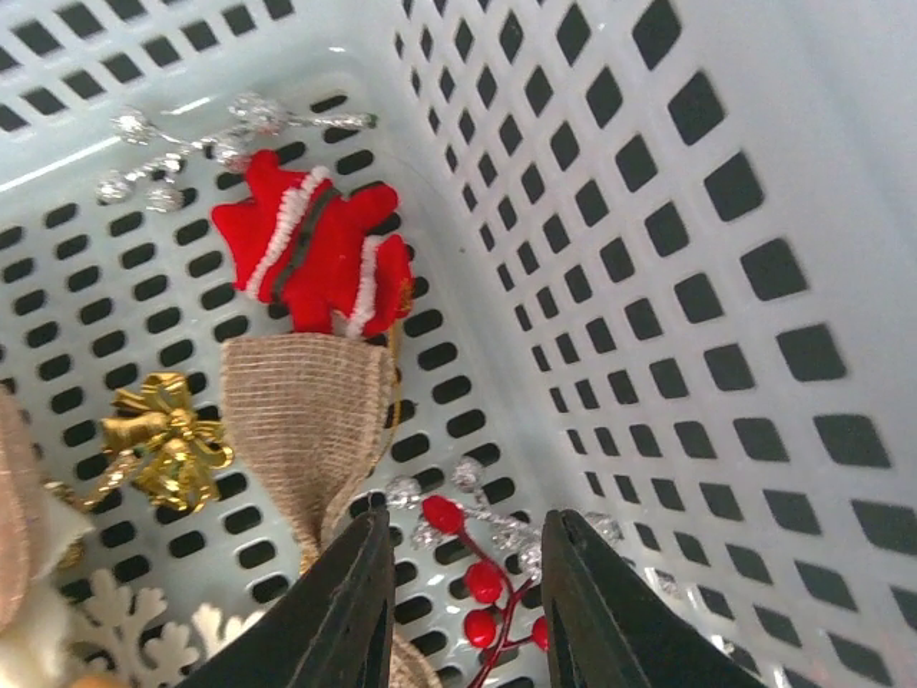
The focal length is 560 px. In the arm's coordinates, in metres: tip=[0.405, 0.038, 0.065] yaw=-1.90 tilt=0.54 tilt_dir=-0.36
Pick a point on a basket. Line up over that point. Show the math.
Basket: pixel (656, 215)
Where the gripper would land: (465, 493)
Error right in the picture ~ 0.027 m
Error up in the picture ~ 0.049 m
Picture right, in the arm's axes = (cos(yaw), sin(yaw)) = (cos(-1.90), sin(-1.90)) = (-0.323, -0.946)
Picture up, in the arm's axes = (-sin(yaw), cos(yaw)) = (0.946, -0.323)
Move = error right * picture right + error up * picture up = 0.027 * (-0.323, -0.946) + 0.049 * (0.946, -0.323) = (0.038, -0.041) m
Target = tip + move = (0.405, 0.038) + (0.038, -0.041) = (0.443, -0.003) m
Distance to move = sqrt(0.038**2 + (-0.041)**2) = 0.056 m
Lined up to begin with (within 0.02 m)? 0.056 >= 0.02, so no
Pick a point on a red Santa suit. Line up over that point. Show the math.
Red Santa suit: pixel (304, 251)
Where the gripper would land: (465, 493)
Error right in the picture ~ -0.038 m
Error up in the picture ~ 0.060 m
Picture right, in the arm's axes = (cos(yaw), sin(yaw)) = (cos(-1.90), sin(-1.90)) = (-0.323, -0.946)
Picture up, in the arm's axes = (-sin(yaw), cos(yaw)) = (0.946, -0.323)
Move = error right * picture right + error up * picture up = -0.038 * (-0.323, -0.946) + 0.060 * (0.946, -0.323) = (0.069, 0.017) m
Target = tip + move = (0.405, 0.038) + (0.069, 0.017) = (0.474, 0.055) m
Distance to move = sqrt(0.069**2 + 0.017**2) = 0.071 m
Lined up to begin with (within 0.02 m)? 0.071 >= 0.02, so no
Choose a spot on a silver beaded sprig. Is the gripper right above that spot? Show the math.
Silver beaded sprig: pixel (260, 115)
Where the gripper would land: (465, 493)
Error right in the picture ~ -0.053 m
Error up in the picture ~ 0.098 m
Picture right, in the arm's axes = (cos(yaw), sin(yaw)) = (cos(-1.90), sin(-1.90)) = (-0.323, -0.946)
Picture up, in the arm's axes = (-sin(yaw), cos(yaw)) = (0.946, -0.323)
Move = error right * picture right + error up * picture up = -0.053 * (-0.323, -0.946) + 0.098 * (0.946, -0.323) = (0.110, 0.018) m
Target = tip + move = (0.405, 0.038) + (0.110, 0.018) = (0.515, 0.056) m
Distance to move = sqrt(0.110**2 + 0.018**2) = 0.111 m
Lined up (within 0.02 m)? 0.111 >= 0.02, so no
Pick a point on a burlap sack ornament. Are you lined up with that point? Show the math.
Burlap sack ornament: pixel (307, 397)
Where the gripper would land: (465, 493)
Error right in the picture ~ -0.037 m
Error up in the picture ~ 0.024 m
Picture right, in the arm's axes = (cos(yaw), sin(yaw)) = (cos(-1.90), sin(-1.90)) = (-0.323, -0.946)
Picture up, in the arm's axes = (-sin(yaw), cos(yaw)) = (0.946, -0.323)
Move = error right * picture right + error up * picture up = -0.037 * (-0.323, -0.946) + 0.024 * (0.946, -0.323) = (0.035, 0.027) m
Target = tip + move = (0.405, 0.038) + (0.035, 0.027) = (0.440, 0.065) m
Distance to move = sqrt(0.035**2 + 0.027**2) = 0.044 m
Lined up (within 0.02 m)? 0.044 >= 0.02, so no
